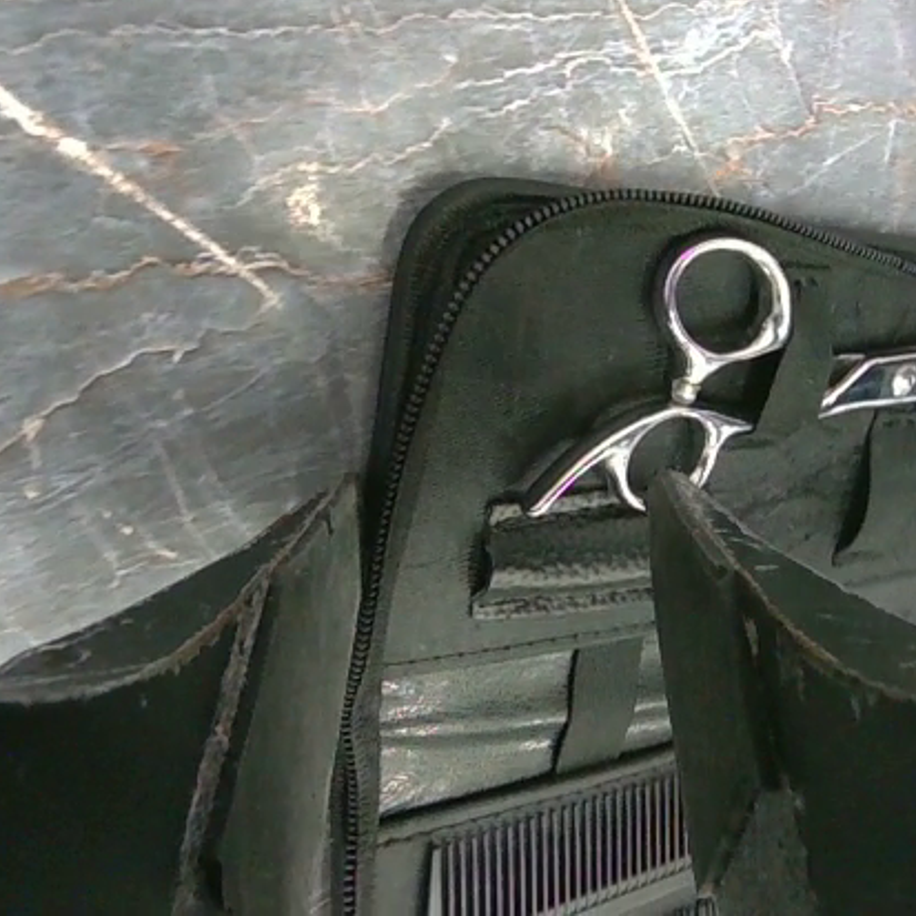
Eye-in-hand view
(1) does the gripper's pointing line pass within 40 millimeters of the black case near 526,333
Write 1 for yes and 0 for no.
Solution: 1
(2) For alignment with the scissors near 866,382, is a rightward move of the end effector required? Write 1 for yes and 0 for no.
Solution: 1
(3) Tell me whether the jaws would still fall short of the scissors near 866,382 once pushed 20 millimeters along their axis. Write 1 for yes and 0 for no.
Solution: 1
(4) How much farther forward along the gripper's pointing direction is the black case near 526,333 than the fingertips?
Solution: 2.3 centimeters or so.
